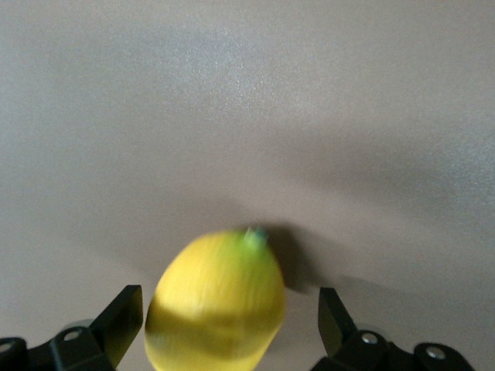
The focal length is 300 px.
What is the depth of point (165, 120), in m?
0.163
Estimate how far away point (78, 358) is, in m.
0.089
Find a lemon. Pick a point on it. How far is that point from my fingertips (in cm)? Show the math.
Where the fingertips would meet: pixel (231, 302), depth ≈ 16.4 cm
Lemon: pixel (217, 308), depth ≈ 11.6 cm
Forward = object depth − fingertip depth = 11.6 − 16.4 = -4.8 cm
Right of the fingertips ≈ -0.2 cm
Down from the fingertips ≈ -1.6 cm
Distance = √(forward² + right² + down²) = √((-4.8)² + (-0.2)² + (-1.6)²) = 5.1 cm
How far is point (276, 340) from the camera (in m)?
0.175
